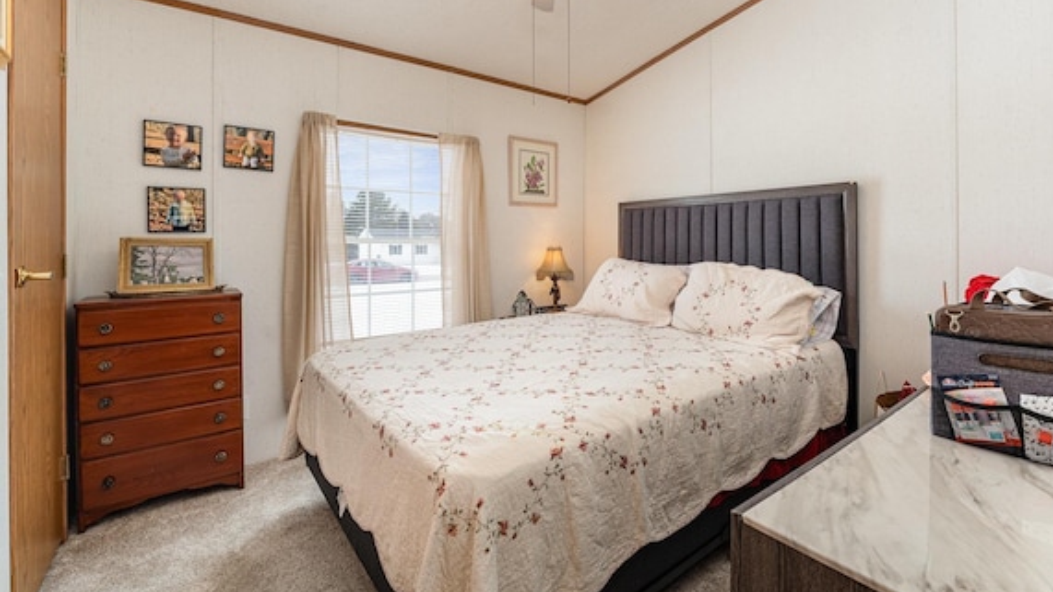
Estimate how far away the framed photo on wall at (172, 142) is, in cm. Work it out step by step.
Opposite edges: (141, 144), (202, 144)
Actual size ~ 32.6 cm
Apparent size = 202 - 141 = 61 px
Focal length ~ 490 px
Depth = focal length * actual size / apparent size = 490 * 32.6 / 61 = 261.9 cm
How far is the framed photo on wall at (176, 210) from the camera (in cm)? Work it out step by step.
Opposite edges: (146, 210), (206, 210)
Actual size ~ 32.2 cm
Apparent size = 206 - 146 = 60 px
Depth = focal length * actual size / apparent size = 490 * 32.2 / 60 = 263.0 cm
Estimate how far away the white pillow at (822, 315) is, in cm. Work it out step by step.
Opposite edges: (829, 287), (817, 343)
Actual size ~ 29.9 cm
Apparent size = sqrt((829 - 817)**2 + (343 - 287)**2) = 57 px
Depth = focal length * actual size / apparent size = 490 * 29.9 / 57 = 257.0 cm
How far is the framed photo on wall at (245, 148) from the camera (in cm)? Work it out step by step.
Opposite edges: (222, 148), (274, 148)
Actual size ~ 30.3 cm
Apparent size = 274 - 222 = 52 px
Depth = focal length * actual size / apparent size = 490 * 30.3 / 52 = 285.5 cm
